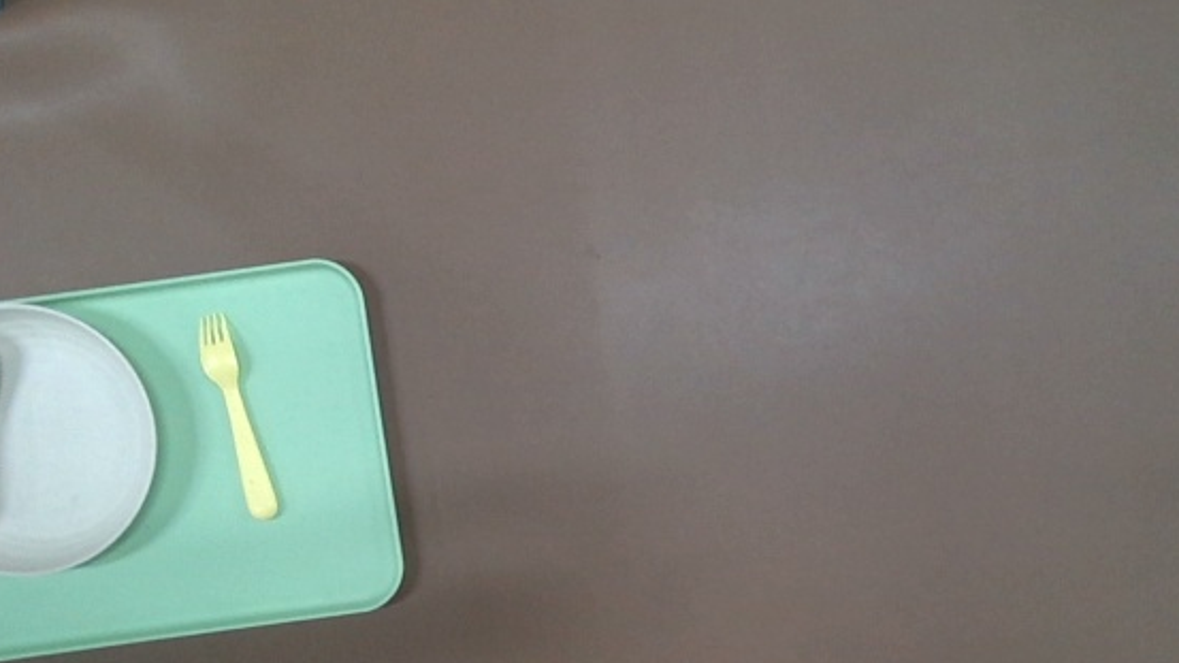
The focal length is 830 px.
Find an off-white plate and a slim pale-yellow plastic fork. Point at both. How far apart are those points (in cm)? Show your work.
Off-white plate: at (65, 444), depth: about 61.8 cm
Slim pale-yellow plastic fork: at (216, 344), depth: about 61.5 cm
Offset across the image: about 13.9 cm
Depth offset = 61.8 - 61.5 = 0.3 cm
Distance = sqrt(offset across the image^2 + depth offset^2) = sqrt(13.9^2 + 0.3^2) = 13.9 cm
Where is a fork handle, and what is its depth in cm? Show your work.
Location: (259, 493)
Edges: (234, 389), (266, 518)
Span in the image = sqrt((266 - 234)^2 + (518 - 389)^2) = 133 px
True span: about 10.0 cm
Distance = focal length * true span / span in the image = 830 * 10.0 / 133 = 62.4 cm
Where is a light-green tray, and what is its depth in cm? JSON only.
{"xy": [197, 568], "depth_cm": 62.8}
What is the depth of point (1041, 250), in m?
0.622
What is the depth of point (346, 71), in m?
0.610
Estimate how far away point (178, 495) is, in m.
0.624
